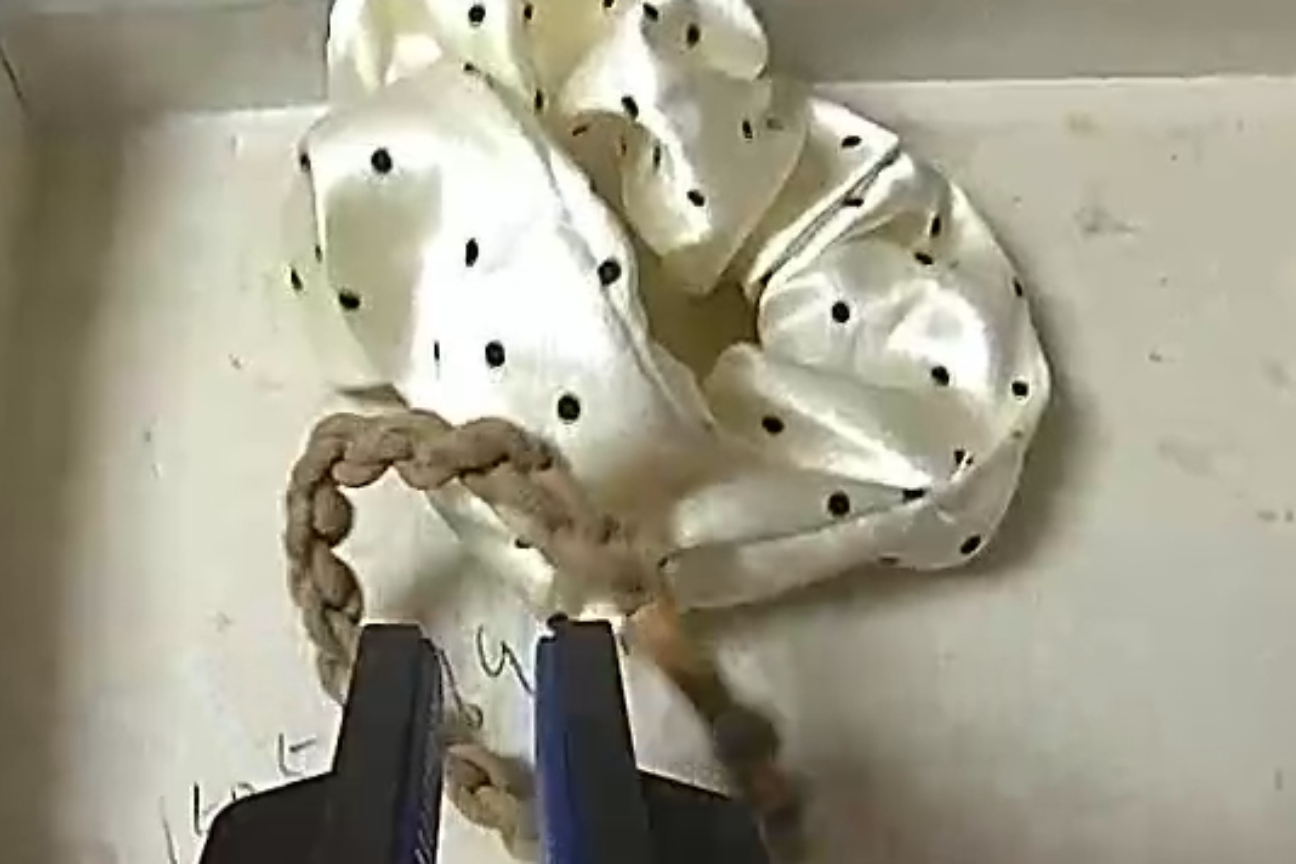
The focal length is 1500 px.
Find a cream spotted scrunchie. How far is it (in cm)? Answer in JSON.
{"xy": [569, 209], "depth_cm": 15.0}
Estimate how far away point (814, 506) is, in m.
0.160
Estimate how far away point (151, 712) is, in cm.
16.7
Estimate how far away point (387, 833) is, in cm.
9.0
